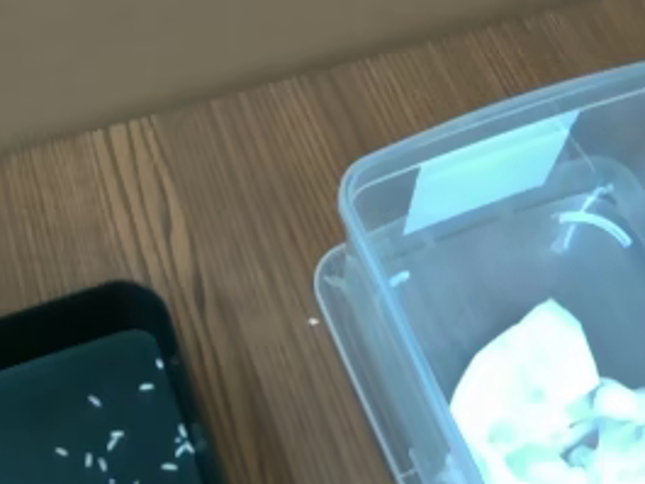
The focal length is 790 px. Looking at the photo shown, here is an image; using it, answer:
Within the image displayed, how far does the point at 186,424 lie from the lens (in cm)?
38.5

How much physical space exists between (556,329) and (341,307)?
0.351 ft

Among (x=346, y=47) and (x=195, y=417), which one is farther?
(x=346, y=47)

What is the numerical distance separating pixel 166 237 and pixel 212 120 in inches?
3.20

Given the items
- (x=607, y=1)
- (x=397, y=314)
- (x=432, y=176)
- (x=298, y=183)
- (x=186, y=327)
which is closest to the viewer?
(x=397, y=314)

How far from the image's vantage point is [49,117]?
439 mm

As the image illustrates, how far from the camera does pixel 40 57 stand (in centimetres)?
39.3

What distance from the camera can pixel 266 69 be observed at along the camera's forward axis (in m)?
0.473

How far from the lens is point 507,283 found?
1.431ft

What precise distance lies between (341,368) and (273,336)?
1.53 inches

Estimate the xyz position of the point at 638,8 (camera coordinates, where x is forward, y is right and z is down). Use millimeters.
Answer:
(531, 203, -151)

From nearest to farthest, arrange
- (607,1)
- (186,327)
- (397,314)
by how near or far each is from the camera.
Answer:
(397,314) < (186,327) < (607,1)

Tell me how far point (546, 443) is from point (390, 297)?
0.120 m

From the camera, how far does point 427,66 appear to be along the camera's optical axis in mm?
499

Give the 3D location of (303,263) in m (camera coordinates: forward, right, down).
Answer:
(0.432, -0.012, 0.012)

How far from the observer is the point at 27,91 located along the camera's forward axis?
0.412 m

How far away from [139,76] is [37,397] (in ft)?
0.599

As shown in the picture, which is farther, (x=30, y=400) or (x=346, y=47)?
(x=346, y=47)

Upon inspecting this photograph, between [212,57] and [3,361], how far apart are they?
7.93 inches

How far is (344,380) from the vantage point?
0.405 m

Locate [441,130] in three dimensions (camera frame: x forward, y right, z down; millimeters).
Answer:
(367, 53, -51)

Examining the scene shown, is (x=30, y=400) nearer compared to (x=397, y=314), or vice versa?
(x=397, y=314)

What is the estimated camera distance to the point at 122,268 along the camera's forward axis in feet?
1.383
